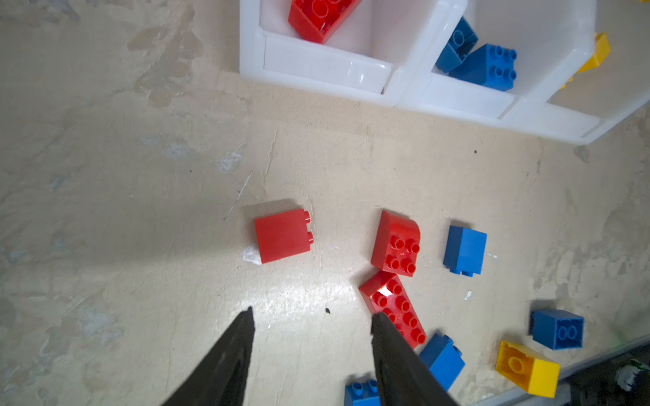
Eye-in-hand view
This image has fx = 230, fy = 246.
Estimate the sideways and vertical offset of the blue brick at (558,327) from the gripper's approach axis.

26.5 cm to the right, 13.9 cm down

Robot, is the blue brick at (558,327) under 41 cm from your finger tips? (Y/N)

Y

